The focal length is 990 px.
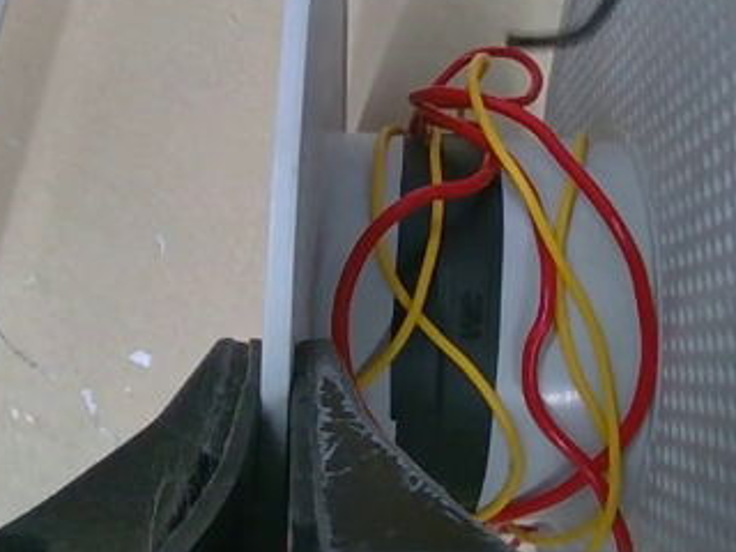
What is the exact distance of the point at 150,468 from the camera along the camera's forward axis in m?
0.094

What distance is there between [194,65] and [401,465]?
242 mm

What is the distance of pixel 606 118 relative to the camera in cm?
18.8

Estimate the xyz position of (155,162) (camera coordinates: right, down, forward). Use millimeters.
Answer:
(-69, -37, 317)

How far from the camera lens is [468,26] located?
31.3 centimetres

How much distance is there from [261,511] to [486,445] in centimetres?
7.3

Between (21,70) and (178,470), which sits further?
(21,70)

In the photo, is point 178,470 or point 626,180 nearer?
point 178,470

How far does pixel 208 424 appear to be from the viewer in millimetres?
107

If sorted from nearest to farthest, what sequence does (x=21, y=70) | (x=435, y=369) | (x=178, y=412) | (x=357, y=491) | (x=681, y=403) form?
1. (x=357, y=491)
2. (x=178, y=412)
3. (x=681, y=403)
4. (x=435, y=369)
5. (x=21, y=70)

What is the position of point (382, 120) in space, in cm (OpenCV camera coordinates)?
(0.5, -5.0, 31.6)

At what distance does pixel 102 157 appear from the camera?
1.039ft

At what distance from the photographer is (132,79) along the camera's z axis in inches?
12.41

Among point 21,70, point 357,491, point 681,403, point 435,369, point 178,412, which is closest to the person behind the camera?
point 357,491

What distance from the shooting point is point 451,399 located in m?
0.177

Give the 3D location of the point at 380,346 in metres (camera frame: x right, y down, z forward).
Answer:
(0.002, 0.012, 0.176)

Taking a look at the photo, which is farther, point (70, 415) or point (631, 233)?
point (70, 415)

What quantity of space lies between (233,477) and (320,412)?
0.056ft

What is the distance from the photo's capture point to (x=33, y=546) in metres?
0.073

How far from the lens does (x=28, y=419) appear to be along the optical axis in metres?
0.321

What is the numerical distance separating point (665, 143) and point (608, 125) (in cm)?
2.7

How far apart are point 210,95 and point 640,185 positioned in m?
0.180
